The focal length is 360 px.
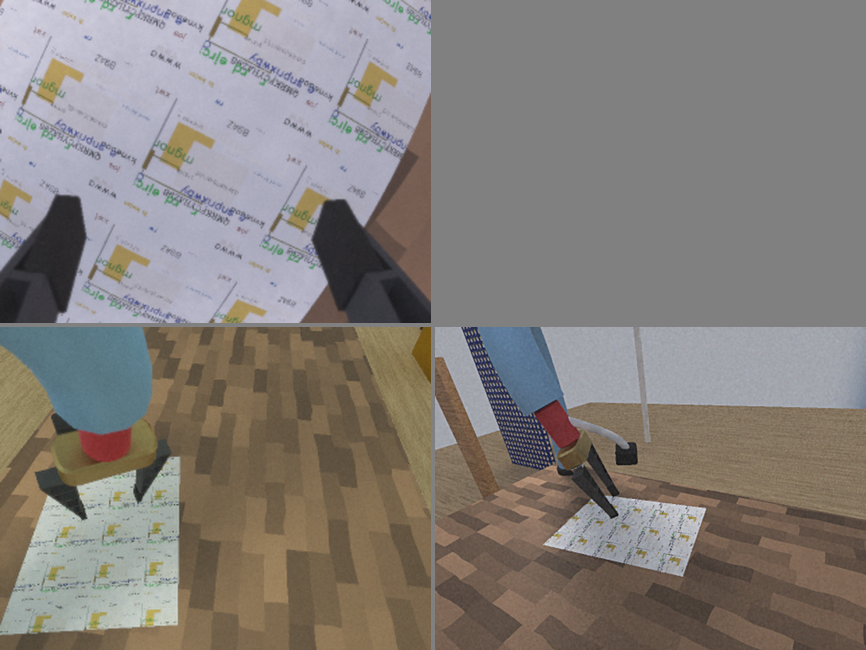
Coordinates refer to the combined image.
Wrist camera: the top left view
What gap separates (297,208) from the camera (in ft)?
0.540

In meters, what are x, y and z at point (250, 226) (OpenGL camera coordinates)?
(0.016, -0.030, -0.165)

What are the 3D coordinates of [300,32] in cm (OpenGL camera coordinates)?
(3.9, 5.6, -15.0)

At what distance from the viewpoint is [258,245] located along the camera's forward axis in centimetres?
16.8

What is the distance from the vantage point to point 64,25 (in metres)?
0.145

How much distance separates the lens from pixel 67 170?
0.516 feet

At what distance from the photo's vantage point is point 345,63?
0.153m

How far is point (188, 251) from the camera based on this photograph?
0.167 meters

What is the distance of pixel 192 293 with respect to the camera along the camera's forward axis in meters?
0.171

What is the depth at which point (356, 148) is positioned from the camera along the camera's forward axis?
16.1cm

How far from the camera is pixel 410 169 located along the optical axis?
164 mm
